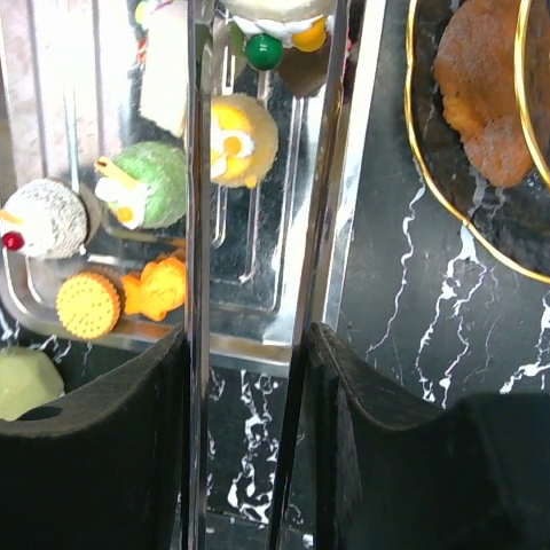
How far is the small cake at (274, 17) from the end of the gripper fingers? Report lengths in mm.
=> About 96 millimetres from the small cake at (274, 17).
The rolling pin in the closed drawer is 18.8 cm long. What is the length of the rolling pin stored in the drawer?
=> 18.8 cm
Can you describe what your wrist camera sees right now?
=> A shiny metal tray holds several small decorated cakes, including a green one and a yellowish one, along with two orange molded pieces. To the right is a dark dish with a gold rim holding a brown, bumpy food item. Your two dark gripper fingers reach in from the bottom of the view.
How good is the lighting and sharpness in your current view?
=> The picture is somewhat soft, with bright glare washing out parts of the metal tray.
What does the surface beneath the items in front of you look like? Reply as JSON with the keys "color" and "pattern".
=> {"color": "black", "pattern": "white marble-like veins"}
